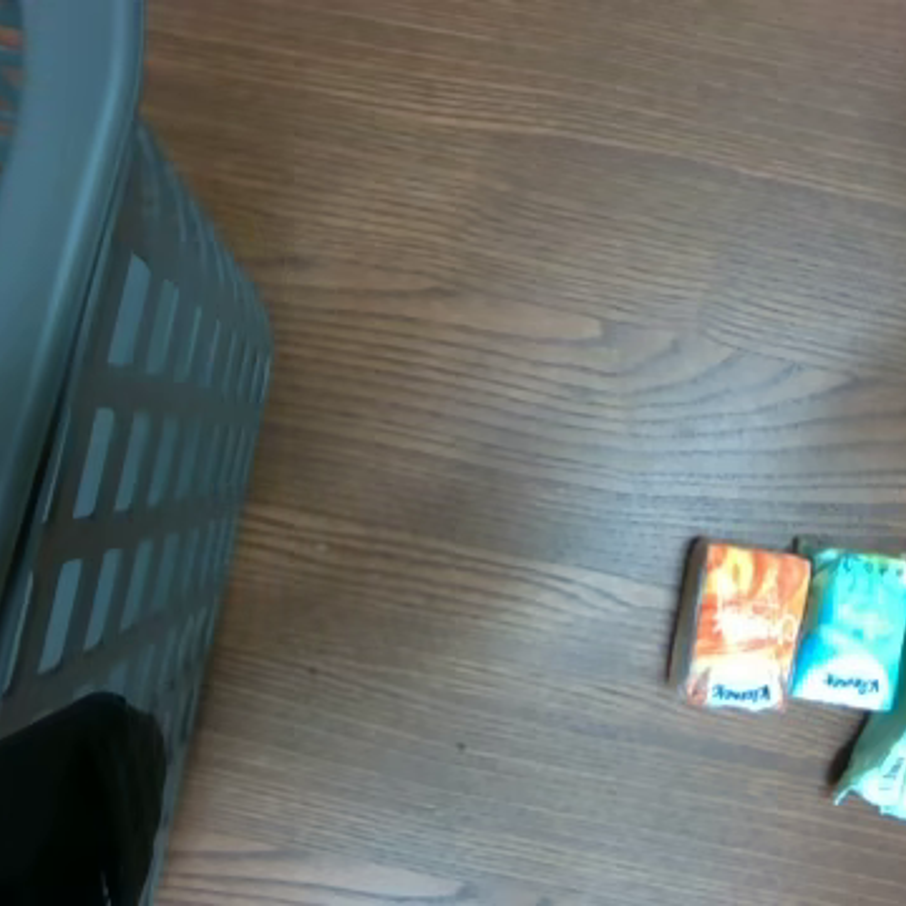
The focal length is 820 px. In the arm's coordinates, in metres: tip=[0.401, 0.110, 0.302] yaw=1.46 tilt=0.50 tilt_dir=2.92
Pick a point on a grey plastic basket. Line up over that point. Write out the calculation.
Grey plastic basket: at (1, 348)
Going straight down, the gripper lands at: (499, 550)
Error right in the picture ~ -0.075 m
Error up in the picture ~ 0.049 m
Picture right, in the arm's axes = (cos(yaw), sin(yaw)) = (cos(1.46), sin(1.46)) = (0.111, 0.994)
Picture up, in the arm's axes = (-sin(yaw), cos(yaw)) = (-0.994, 0.111)
Move = error right * picture right + error up * picture up = -0.075 * (0.111, 0.994) + 0.049 * (-0.994, 0.111) = (-0.057, -0.069) m
Target = tip + move = (0.401, 0.110) + (-0.057, -0.069) = (0.344, 0.041) m
Length of the move = sqrt((-0.057)**2 + (-0.069)**2) = 0.089 m
Already lined up (within 0.02 m)? 0.089 >= 0.02, so no
